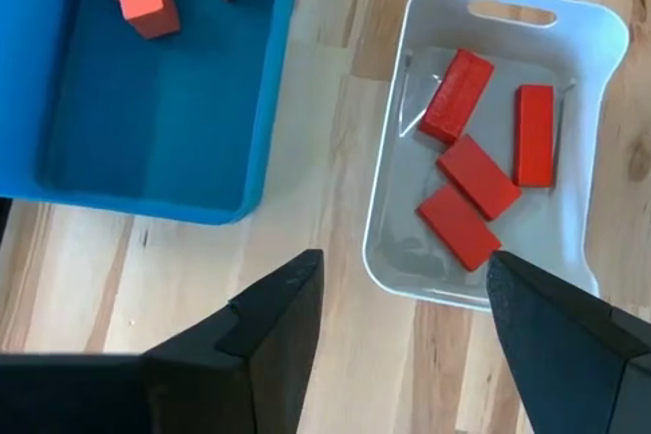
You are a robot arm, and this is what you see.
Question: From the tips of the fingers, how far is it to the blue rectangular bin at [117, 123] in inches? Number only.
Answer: 12.4

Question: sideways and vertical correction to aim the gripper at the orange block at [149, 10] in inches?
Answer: left 6.8 / up 3.0

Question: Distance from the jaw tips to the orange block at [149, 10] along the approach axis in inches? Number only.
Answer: 9.5

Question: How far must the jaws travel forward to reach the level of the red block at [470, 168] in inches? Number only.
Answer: 8.2

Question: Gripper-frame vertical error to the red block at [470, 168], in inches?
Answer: down 1.3

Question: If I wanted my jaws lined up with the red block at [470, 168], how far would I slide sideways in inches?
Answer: right 2.3

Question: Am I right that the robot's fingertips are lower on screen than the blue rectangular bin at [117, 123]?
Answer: yes

